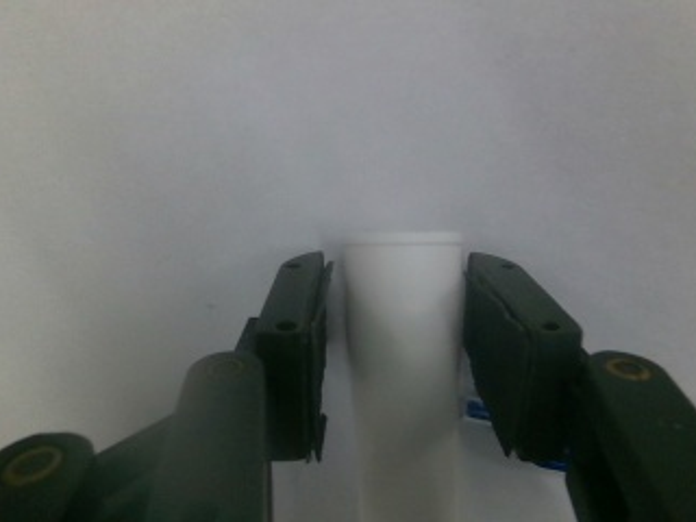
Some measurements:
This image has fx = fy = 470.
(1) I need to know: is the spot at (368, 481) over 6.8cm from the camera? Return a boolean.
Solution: True
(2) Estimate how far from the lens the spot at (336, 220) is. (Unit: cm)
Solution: Looks like 11.1cm.
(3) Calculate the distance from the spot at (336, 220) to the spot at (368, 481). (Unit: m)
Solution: Estimated: 0.056m.
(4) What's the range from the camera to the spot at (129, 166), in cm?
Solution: That's 11.1cm.
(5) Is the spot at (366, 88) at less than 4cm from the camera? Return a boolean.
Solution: False
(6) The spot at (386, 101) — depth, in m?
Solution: Approximately 0.111m.
